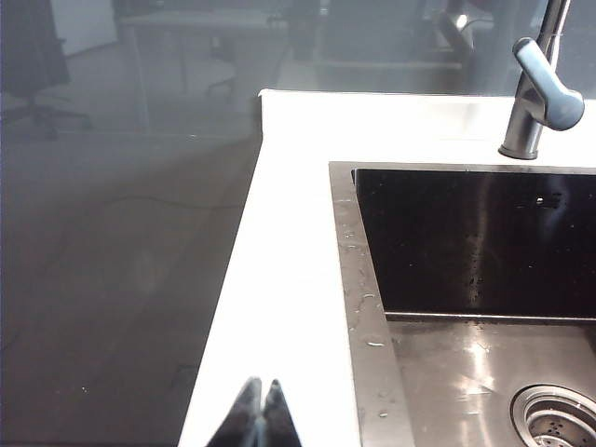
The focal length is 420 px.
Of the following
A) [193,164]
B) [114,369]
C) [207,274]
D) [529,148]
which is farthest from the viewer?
[114,369]

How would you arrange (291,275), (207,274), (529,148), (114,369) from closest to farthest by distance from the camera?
(291,275) < (529,148) < (207,274) < (114,369)

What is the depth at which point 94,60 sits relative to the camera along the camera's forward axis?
0.571 m

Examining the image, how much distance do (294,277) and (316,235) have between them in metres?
0.066

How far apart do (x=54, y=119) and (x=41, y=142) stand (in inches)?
1.73

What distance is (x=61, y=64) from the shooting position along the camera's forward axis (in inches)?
22.56

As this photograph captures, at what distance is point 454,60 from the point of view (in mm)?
567

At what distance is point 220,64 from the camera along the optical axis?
0.571m

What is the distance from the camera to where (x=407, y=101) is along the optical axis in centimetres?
56.7

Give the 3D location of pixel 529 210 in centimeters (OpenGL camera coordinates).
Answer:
(26.1, 1.6, -49.7)

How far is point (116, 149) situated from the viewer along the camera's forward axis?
0.628 metres

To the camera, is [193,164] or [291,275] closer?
[291,275]

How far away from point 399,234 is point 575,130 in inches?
12.25

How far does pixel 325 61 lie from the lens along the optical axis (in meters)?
0.570

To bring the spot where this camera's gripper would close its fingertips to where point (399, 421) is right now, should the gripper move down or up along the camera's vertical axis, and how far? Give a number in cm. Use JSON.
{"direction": "down", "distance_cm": 5.1}

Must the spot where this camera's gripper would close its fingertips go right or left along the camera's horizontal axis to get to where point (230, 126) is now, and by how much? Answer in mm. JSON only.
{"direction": "left", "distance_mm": 100}

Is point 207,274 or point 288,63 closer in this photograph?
point 288,63

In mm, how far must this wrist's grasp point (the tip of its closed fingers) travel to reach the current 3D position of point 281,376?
125

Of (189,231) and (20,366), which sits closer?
(189,231)

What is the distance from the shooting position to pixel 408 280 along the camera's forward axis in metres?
0.548

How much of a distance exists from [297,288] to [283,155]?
265 mm

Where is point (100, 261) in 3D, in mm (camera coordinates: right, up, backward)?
(-350, -62, -723)

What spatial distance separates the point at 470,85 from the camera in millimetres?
581

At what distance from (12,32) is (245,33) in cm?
30.7

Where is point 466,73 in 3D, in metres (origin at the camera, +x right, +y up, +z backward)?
(0.216, 0.205, -0.574)

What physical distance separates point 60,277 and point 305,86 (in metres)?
0.534

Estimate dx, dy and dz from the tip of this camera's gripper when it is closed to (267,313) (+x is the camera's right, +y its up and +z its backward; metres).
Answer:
(-0.014, -0.016, -0.163)
